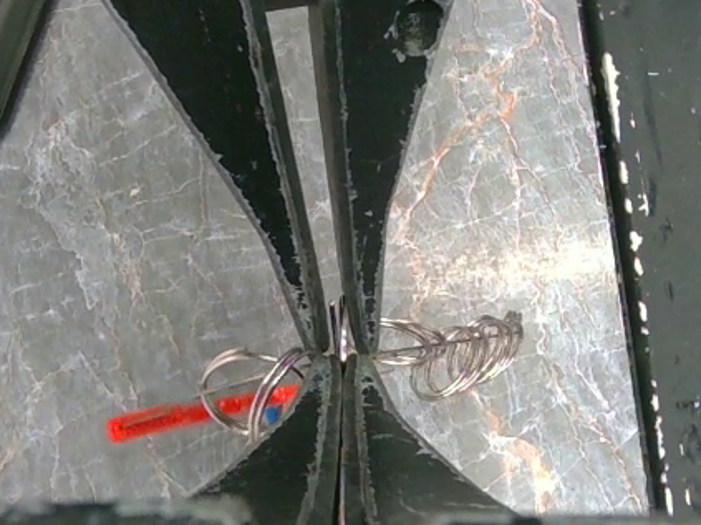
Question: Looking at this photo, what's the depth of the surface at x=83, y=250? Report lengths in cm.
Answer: I'd estimate 34.4 centimetres.

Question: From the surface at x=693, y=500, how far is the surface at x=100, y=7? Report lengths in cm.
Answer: Straight line: 37.0 centimetres.

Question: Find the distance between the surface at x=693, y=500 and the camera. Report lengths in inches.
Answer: Around 12.0 inches.

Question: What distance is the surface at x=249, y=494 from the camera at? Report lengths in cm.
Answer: Maybe 7.8 centimetres.

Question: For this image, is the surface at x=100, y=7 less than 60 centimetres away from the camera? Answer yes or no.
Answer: Yes

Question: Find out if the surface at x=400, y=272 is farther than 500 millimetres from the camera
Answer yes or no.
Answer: No

